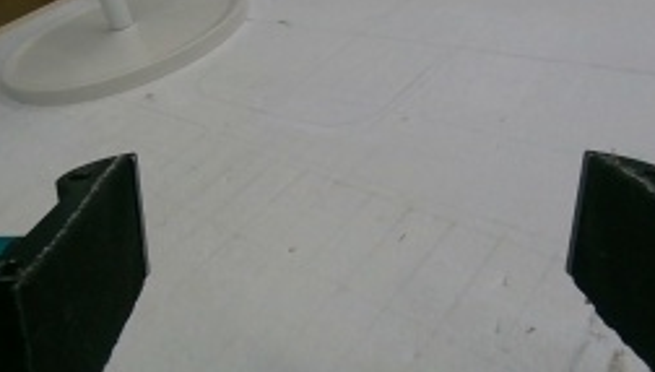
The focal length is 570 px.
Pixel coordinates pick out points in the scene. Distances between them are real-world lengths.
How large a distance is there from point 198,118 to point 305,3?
0.164 meters

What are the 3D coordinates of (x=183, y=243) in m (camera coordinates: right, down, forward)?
(-0.063, 0.025, 0.243)

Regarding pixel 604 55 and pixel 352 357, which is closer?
pixel 352 357

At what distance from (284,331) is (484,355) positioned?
0.215ft

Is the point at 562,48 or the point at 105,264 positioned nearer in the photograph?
the point at 105,264

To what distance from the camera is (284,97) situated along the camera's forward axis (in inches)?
12.95

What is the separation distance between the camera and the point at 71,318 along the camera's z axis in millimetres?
74

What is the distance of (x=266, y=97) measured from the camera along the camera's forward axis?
1.094ft

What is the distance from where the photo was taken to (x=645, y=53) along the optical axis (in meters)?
0.288

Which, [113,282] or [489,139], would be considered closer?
[113,282]

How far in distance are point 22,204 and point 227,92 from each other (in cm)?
13.4

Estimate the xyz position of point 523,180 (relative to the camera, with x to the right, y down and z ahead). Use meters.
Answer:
(0.079, -0.002, 0.233)

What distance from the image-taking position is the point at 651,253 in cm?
8.5

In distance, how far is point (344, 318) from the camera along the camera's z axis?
196 millimetres

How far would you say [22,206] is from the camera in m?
0.292

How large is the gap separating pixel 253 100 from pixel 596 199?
0.258 metres

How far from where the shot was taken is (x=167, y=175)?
28.8 centimetres

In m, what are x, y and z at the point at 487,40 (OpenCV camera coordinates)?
(0.093, -0.086, 0.334)

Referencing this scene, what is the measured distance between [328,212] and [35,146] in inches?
8.47

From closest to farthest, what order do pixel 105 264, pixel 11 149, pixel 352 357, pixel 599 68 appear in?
1. pixel 105 264
2. pixel 352 357
3. pixel 599 68
4. pixel 11 149

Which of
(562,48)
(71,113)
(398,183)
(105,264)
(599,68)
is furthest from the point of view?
(71,113)

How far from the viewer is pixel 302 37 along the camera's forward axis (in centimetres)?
39.1

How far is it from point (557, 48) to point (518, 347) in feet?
0.638
